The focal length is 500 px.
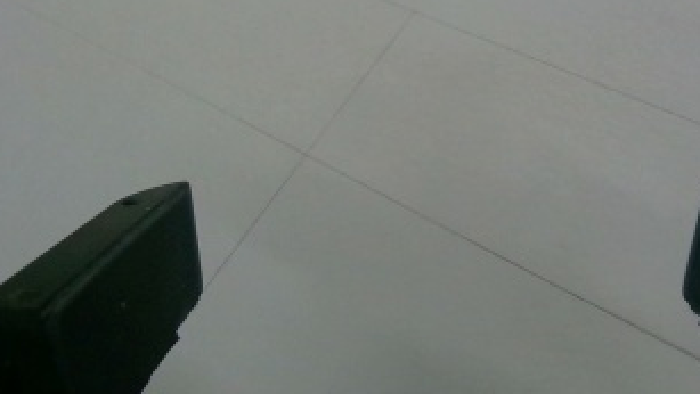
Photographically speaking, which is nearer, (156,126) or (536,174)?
(536,174)

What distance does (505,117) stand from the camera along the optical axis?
0.21 metres

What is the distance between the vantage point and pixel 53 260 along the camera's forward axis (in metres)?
0.07

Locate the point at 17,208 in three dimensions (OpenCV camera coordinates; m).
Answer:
(-0.143, 0.005, 0.226)

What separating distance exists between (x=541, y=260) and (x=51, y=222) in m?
0.20

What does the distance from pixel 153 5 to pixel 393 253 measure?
0.19m

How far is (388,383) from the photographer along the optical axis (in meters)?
0.17

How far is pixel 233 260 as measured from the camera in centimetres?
20.0

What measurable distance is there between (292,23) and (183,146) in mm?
81

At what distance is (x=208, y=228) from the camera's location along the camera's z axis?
20.8 centimetres

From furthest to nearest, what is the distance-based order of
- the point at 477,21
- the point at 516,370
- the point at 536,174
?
the point at 477,21, the point at 536,174, the point at 516,370

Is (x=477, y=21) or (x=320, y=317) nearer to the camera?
(x=320, y=317)

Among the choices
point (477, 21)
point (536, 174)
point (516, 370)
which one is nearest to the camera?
point (516, 370)

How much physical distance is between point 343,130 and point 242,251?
0.216 feet

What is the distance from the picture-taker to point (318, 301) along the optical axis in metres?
0.19

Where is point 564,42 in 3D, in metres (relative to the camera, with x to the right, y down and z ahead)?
(0.100, -0.072, 0.219)

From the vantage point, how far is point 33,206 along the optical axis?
0.23 m

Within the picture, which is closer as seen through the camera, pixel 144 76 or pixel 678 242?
pixel 678 242

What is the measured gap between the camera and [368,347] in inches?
7.04

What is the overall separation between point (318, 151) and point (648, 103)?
14.4cm

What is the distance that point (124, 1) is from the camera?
27.1 centimetres

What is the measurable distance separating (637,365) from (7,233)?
0.25 metres

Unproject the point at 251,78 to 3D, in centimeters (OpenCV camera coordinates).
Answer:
(-4.6, -5.6, 23.6)
